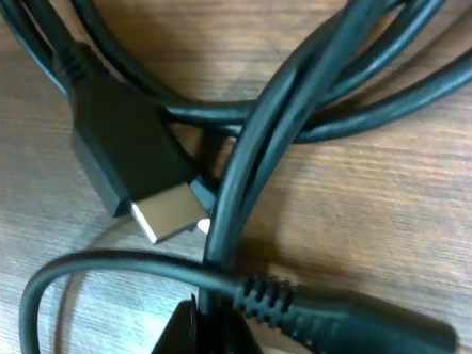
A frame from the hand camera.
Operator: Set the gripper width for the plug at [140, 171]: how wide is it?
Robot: 0.9 inches
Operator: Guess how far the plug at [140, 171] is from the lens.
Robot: 3.2 inches
